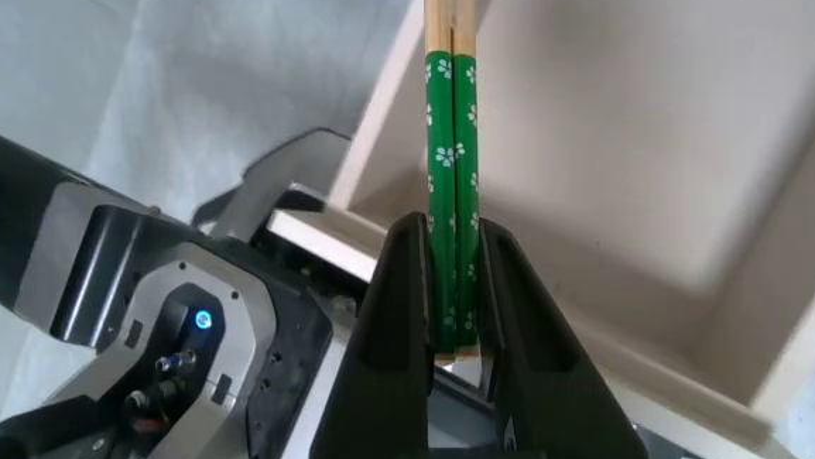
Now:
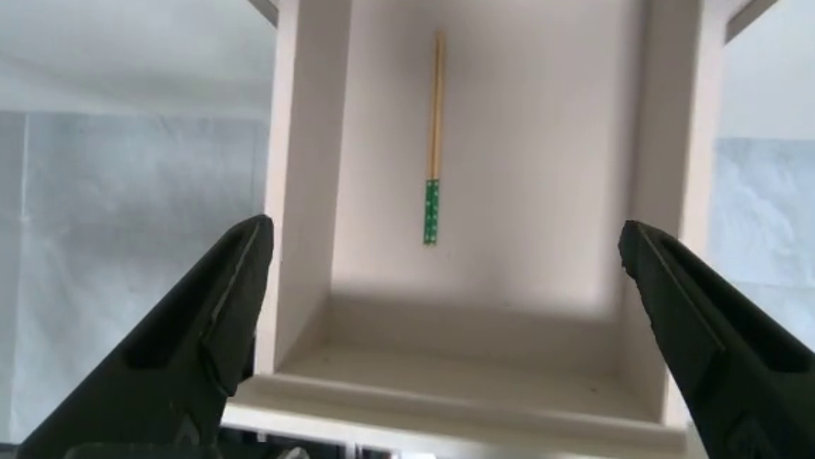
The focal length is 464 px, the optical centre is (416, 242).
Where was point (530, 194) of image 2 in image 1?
[672, 131]
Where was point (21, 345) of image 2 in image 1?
[100, 145]
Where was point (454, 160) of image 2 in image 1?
[602, 68]
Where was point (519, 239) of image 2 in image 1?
[639, 176]
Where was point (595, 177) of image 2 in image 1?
[756, 135]
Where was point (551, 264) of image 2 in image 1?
[663, 215]
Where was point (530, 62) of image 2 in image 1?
out of view
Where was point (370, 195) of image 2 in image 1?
[496, 79]
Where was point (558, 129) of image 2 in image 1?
[735, 68]
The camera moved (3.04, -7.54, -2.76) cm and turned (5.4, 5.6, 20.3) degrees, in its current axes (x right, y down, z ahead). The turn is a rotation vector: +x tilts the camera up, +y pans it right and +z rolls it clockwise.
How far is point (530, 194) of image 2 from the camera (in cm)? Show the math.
Match in image 1: (672, 131)
Lens distortion: small
Corrected for the turn = (672, 131) rotated by (-5.4, -5.6, -20.3) degrees = (569, 111)
Parallax in y = 111 - 194 = -83 px
Pixels from centre = 111 - 242 = -131 px
Depth = (focal length * move down - pixels from centre * move ahead) / parallax = (464 * (-7.54) - (-131) * (-2.76)) / (-83) = (-3498.56 - 361.56) / (-83) = -3860.12 / (-83) = 46.5 cm
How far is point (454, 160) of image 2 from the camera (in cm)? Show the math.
Match in image 1: (602, 68)
Lens distortion: small
Corrected for the turn = (602, 68) rotated by (-5.4, -5.6, -20.3) degrees = (487, 77)
Parallax in y = 77 - 160 = -83 px
Pixels from centre = 77 - 242 = -165 px
Depth = (focal length * move down - pixels from centre * move ahead) / parallax = (464 * (-7.54) - (-165) * (-2.76)) / (-83) = (-3498.56 - 455.4) / (-83) = -3953.96 / (-83) = 47.6 cm
